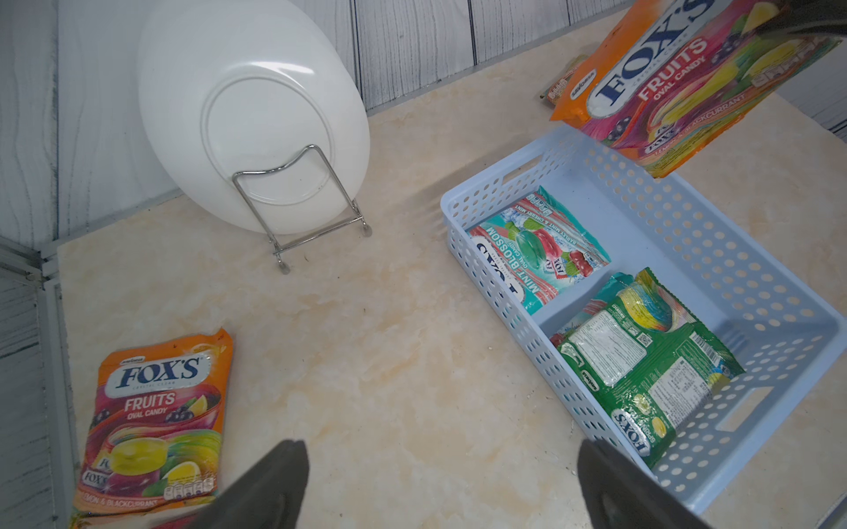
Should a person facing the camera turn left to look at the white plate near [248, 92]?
no
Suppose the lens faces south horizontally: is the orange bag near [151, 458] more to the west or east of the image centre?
east
